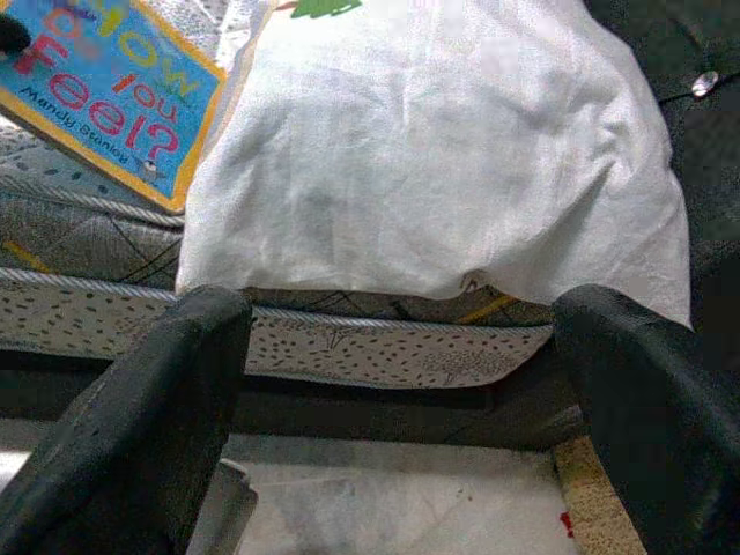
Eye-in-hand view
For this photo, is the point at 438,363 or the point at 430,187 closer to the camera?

The point at 430,187.

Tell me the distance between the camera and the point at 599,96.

Roughly 0.303 meters.

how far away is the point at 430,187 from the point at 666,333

Roughly 0.237 meters.

